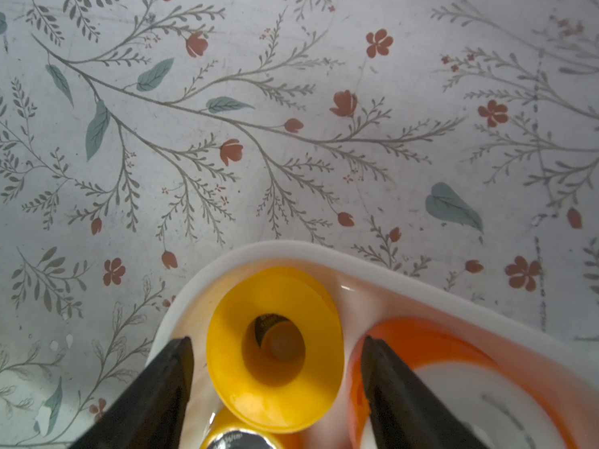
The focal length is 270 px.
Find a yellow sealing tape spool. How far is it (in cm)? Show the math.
Position in the image: (277, 391)
Opposite edges: (206, 358), (342, 343)
Span in pixels = √((342 − 206)² + (358 − 343)²) = 137 px
Actual span ≈ 5.8 cm
Distance = focal length × actual span / span in pixels = 270 × 5.8 / 137 = 11.4 cm
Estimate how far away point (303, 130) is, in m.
0.167
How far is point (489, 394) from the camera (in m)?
0.093
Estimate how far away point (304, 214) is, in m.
0.161
